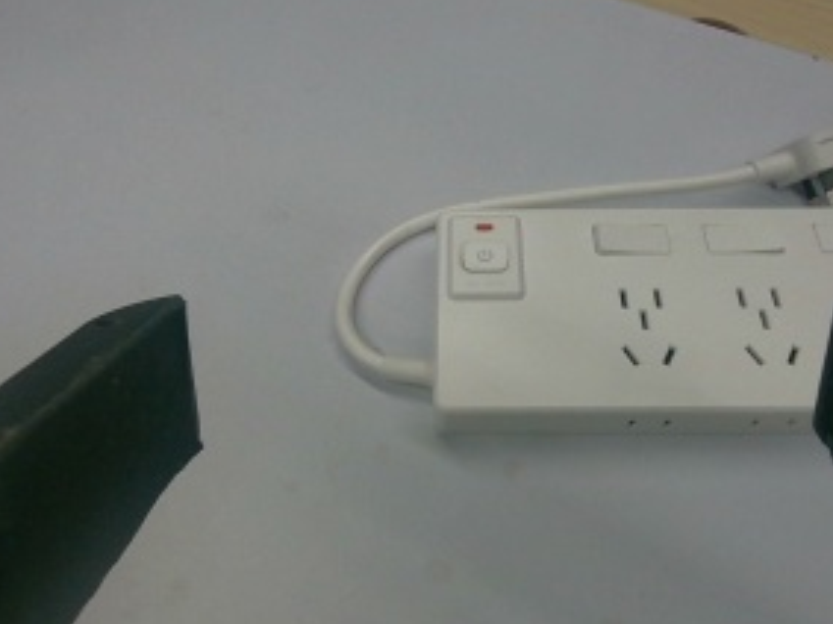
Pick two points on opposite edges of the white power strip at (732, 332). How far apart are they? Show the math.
Actual span ≈ 8.8 cm
Endpoints: (732, 210), (732, 431)
Apparent span = 431 − 210 = 221 px
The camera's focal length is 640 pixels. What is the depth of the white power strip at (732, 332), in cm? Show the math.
Depth = focal length × actual span / apparent span = 640 × 8.8 / 221 = 25.5 cm
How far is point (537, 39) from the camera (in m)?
0.351
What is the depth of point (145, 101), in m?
0.337
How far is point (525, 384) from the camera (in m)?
0.224
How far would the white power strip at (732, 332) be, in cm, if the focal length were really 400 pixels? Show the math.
Depth = focal length × actual span / apparent span = 400 × 8.8 / 221 = 15.9 cm
